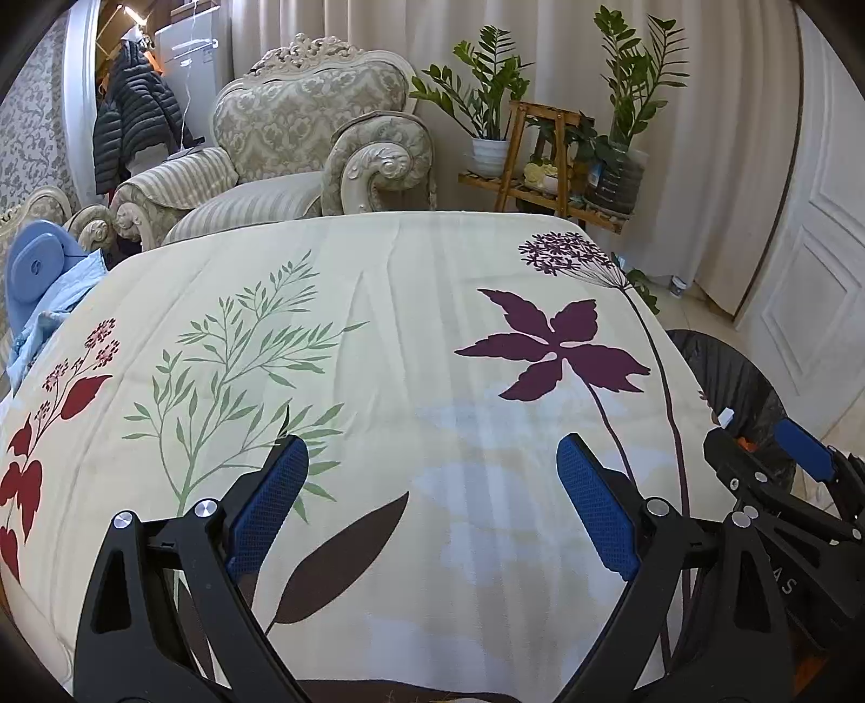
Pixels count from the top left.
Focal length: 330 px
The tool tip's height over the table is 4cm.
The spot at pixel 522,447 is 0cm above the table.
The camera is 16cm above the table.
